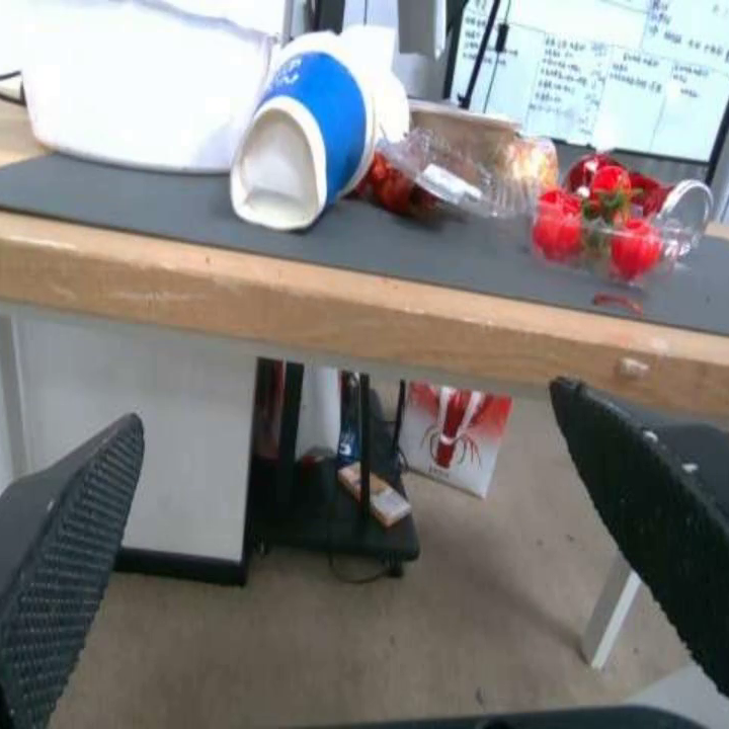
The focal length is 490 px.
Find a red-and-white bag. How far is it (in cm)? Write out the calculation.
Pixel: (453, 428)
Edges: (403, 422), (499, 448)
Apparent size = sqrt((499 - 403)**2 + (448 - 422)**2) = 99 px
Actual size ~ 27.5 cm
Distance = focal length * actual size / apparent size = 490 * 27.5 / 99 = 136.1 cm
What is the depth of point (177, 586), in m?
1.036
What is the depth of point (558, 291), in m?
0.261
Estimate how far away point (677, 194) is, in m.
0.398
